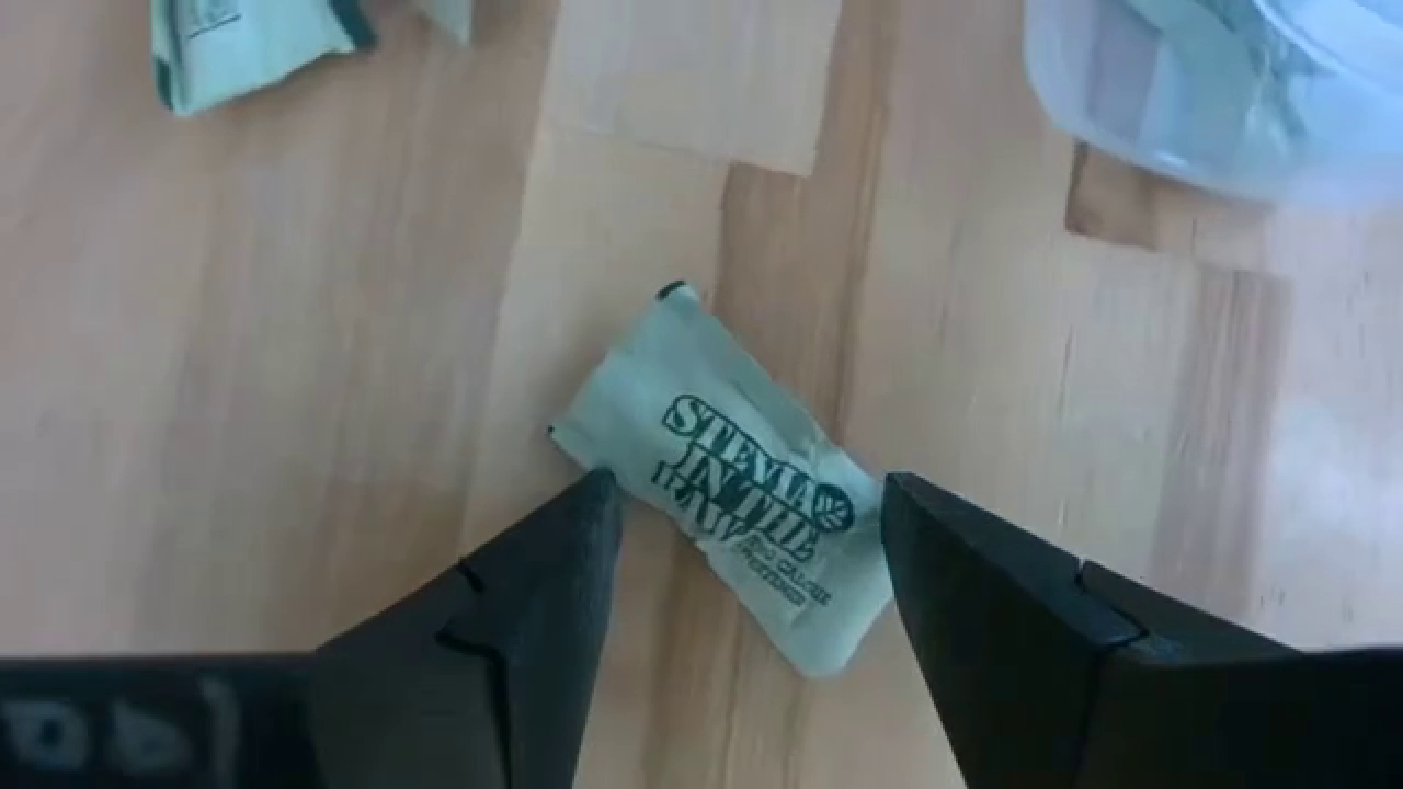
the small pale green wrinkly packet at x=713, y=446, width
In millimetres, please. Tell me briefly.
Roughly 25 millimeters.

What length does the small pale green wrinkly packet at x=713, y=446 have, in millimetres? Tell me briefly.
Somewhere around 58 millimeters.

